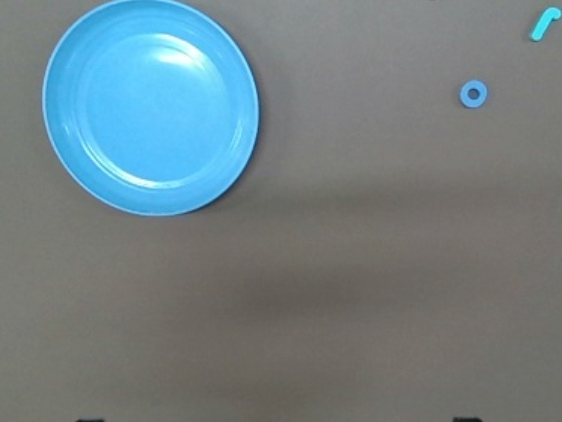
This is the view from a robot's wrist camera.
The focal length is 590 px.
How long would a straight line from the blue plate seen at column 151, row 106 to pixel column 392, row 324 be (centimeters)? ~32.3 centimeters
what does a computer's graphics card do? it handles the work of drawing images and video for the screen.
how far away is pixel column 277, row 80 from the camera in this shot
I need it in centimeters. ~54.7 centimeters
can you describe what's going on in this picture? a plain brownish-grey surface is seen from above with a round blue plate on it. off to the right there's a small blue ring, and a little teal hooked piece sits near the top corner. the rest of the surface is mostly empty.
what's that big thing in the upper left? a round blue plate
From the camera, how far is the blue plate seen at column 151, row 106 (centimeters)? ~55.6 centimeters
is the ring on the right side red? no, the small ring on the right is blue.
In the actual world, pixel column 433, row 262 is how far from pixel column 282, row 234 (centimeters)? ~15.4 centimeters
